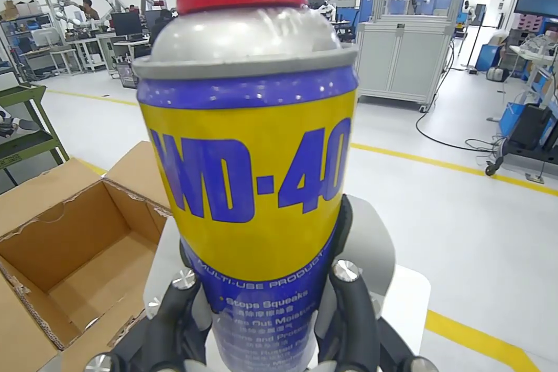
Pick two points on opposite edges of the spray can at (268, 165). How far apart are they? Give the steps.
Actual size ≈ 5.4 cm
Opposite edges: (159, 165), (345, 165)
Size in pixels = 345 - 159 = 186 px
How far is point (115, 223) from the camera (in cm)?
58.3
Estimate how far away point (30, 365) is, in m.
0.25
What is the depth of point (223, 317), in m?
0.10
